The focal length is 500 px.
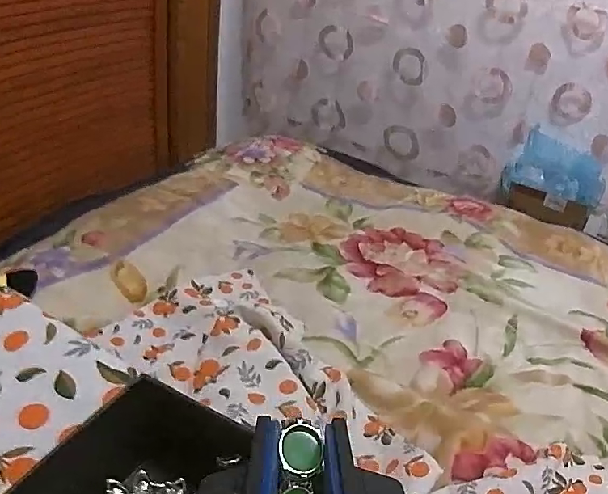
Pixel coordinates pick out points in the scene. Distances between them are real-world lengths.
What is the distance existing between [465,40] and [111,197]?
55.05 inches

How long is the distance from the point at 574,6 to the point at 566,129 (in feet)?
1.579

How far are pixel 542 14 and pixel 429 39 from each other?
0.450m

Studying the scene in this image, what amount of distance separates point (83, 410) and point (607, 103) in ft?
6.230

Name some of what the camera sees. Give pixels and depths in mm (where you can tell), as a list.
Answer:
- green-stone bracelet (300,450)
- wooden wardrobe (21,10): 782 mm
- black jewelry box (150,414): 220 mm

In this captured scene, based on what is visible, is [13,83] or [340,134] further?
[340,134]

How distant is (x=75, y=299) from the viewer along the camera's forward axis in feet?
2.392

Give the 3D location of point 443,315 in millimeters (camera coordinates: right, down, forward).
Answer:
(246, 117, 848)

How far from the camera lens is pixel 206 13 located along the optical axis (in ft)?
6.440

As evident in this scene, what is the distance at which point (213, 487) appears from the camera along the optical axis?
3.63 inches

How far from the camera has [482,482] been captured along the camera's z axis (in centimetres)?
50.6

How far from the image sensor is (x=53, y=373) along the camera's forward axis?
0.942 ft

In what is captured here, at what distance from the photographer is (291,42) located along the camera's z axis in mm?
2026

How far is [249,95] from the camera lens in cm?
223.5

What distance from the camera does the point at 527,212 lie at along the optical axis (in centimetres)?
159.9

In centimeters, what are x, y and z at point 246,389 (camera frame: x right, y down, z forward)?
(-6.7, 16.4, 56.0)

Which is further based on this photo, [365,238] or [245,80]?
[245,80]
